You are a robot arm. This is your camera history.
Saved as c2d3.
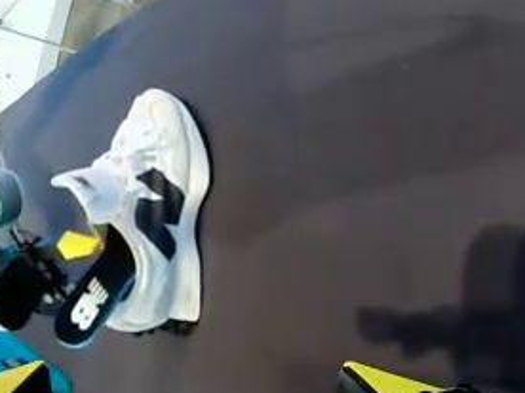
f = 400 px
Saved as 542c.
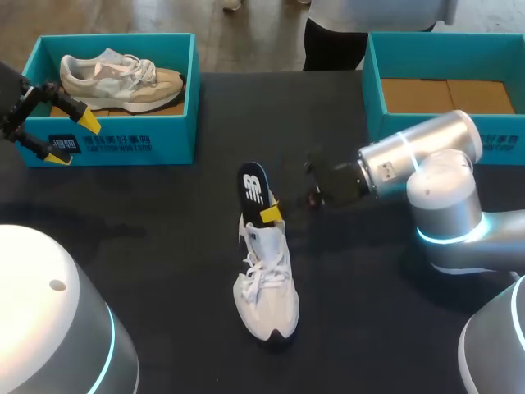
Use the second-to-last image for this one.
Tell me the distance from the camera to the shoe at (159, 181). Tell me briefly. Roughly 16 inches from the viewpoint.
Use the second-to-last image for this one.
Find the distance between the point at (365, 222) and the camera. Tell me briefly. Looks like 13 inches.
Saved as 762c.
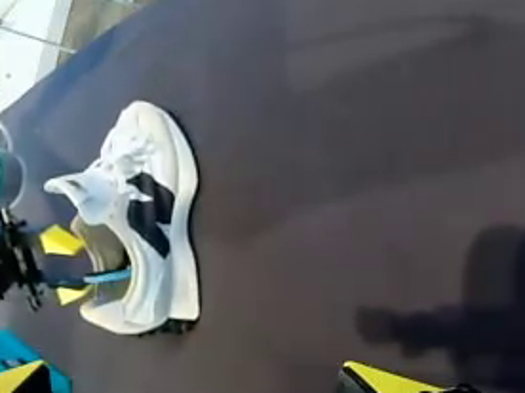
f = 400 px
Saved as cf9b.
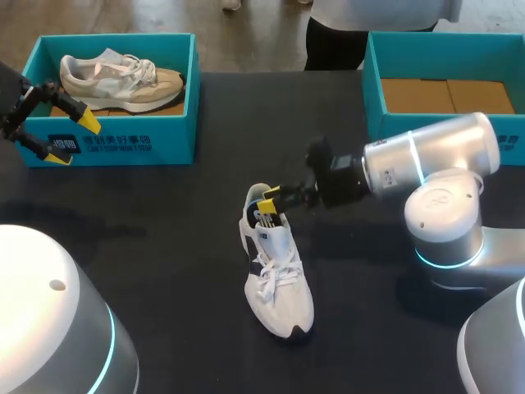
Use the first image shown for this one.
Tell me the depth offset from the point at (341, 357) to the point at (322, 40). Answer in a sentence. The point at (322, 40) is 3 inches farther back.
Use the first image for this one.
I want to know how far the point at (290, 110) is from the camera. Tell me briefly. About 16 inches from the camera.
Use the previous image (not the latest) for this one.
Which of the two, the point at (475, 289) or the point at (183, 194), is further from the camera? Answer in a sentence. The more distant is the point at (183, 194).
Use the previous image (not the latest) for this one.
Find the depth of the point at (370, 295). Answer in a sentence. The point at (370, 295) sits about 13 inches away.
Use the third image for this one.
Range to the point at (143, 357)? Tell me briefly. Approximately 19 inches.
